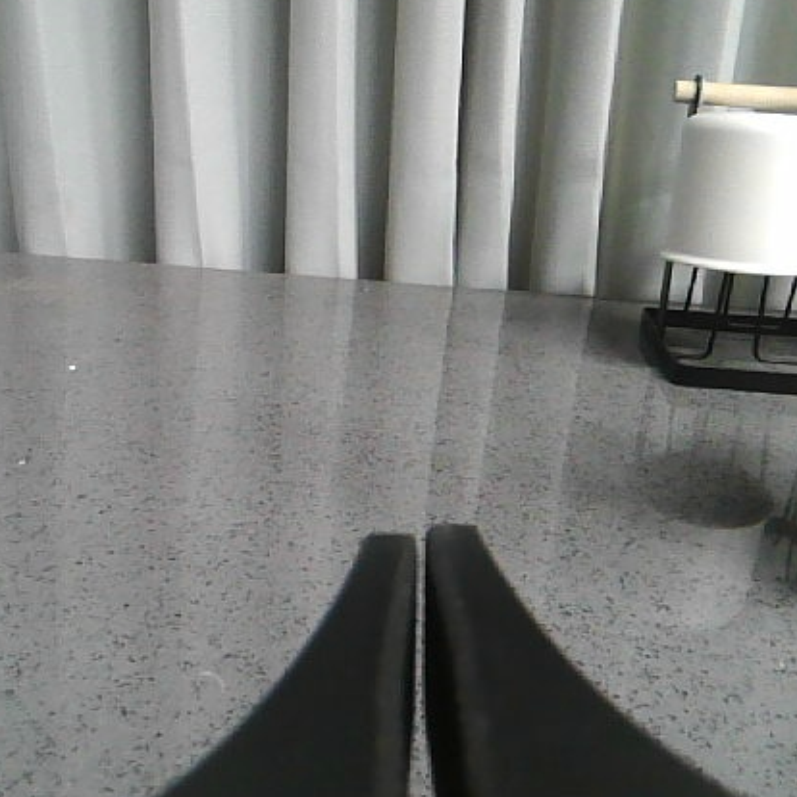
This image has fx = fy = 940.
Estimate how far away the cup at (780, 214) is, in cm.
51.4
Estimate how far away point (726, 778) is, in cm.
27.1
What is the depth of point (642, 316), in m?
0.695
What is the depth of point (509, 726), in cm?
7.3
